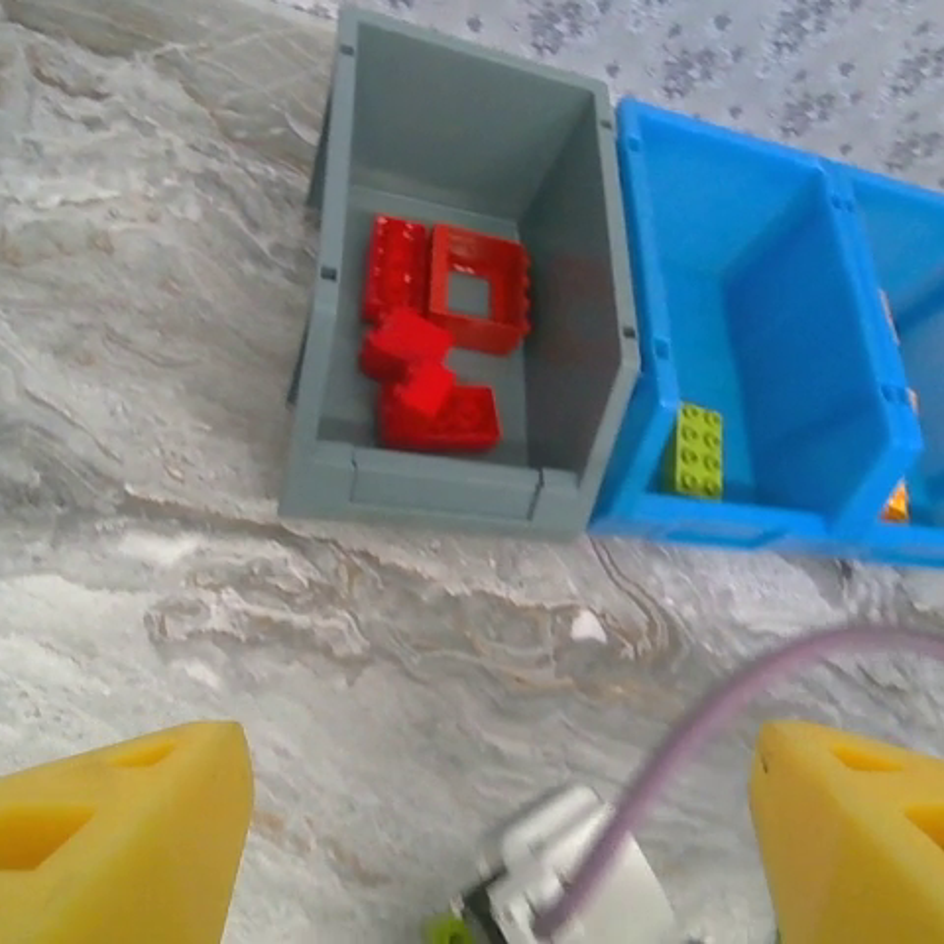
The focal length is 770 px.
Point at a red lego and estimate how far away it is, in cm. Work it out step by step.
Position in the image: (494, 260)
Endpoints: (476, 349), (483, 235)
Span in pixels = sqrt((483 - 476)^2 + (349 - 235)^2) = 114 px
Real span ≈ 7.2 cm
Depth = focal length * real span / span in pixels = 770 * 7.2 / 114 = 48.6 cm
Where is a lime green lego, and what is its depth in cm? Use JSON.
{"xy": [697, 451], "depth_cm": 47.5}
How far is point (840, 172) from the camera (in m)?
0.48
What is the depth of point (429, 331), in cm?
42.6
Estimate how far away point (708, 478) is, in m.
0.47
